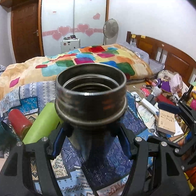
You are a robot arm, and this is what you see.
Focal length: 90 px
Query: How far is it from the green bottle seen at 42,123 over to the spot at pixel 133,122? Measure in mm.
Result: Roughly 272 millimetres in a straight line.
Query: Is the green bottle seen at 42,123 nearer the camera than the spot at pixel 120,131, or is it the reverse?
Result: The spot at pixel 120,131 is the nearer one.
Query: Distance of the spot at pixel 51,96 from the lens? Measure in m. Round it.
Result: It's 0.47 metres away.
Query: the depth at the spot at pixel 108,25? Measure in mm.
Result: 1316 millimetres.
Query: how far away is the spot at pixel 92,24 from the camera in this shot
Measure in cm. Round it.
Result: It's roughly 162 centimetres from the lens.
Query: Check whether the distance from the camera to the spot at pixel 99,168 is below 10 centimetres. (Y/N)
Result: N
